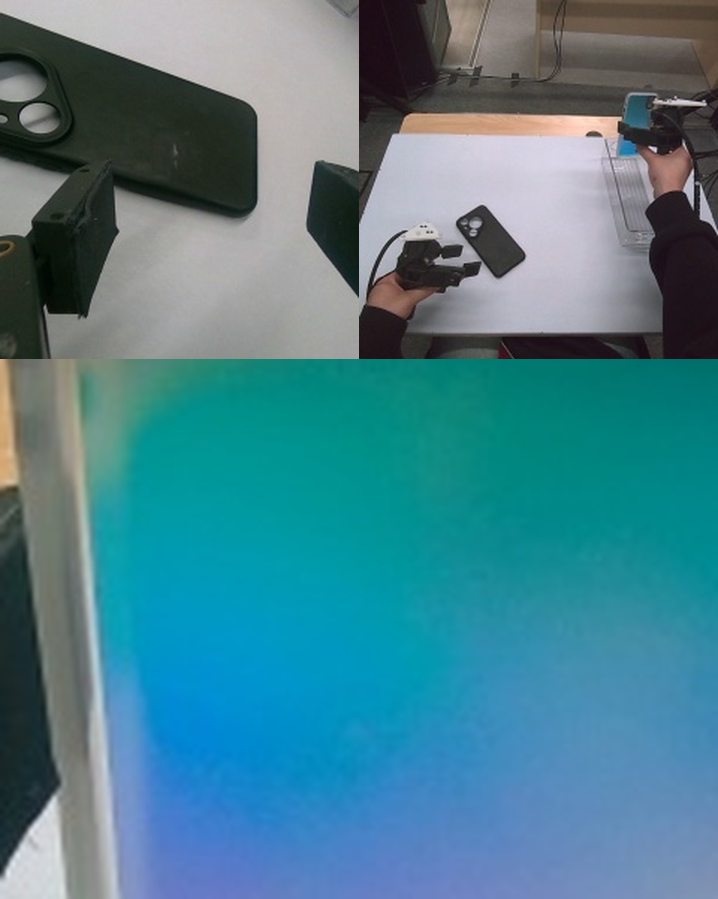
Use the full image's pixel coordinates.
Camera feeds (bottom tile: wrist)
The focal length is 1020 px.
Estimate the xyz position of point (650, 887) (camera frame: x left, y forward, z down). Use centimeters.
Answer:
(-2.5, 8.9, 2.2)

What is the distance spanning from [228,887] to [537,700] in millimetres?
33

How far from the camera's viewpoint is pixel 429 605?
0.078 metres

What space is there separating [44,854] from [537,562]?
0.219 metres

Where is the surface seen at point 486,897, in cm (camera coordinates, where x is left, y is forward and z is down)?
(-1.1, 9.1, 2.3)

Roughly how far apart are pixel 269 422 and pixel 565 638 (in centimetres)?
2.8

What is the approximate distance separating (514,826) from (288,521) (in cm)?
3.3

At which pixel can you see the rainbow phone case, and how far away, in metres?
[504, 582], 0.077 metres

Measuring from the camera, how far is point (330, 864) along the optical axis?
3.57 inches

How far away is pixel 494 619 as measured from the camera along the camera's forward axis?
7.8 cm

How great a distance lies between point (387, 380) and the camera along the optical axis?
2.75 inches

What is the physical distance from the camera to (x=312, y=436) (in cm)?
7.2

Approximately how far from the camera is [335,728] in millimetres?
84

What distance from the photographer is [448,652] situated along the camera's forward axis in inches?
3.14

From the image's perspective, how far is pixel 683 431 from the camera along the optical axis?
0.070 m
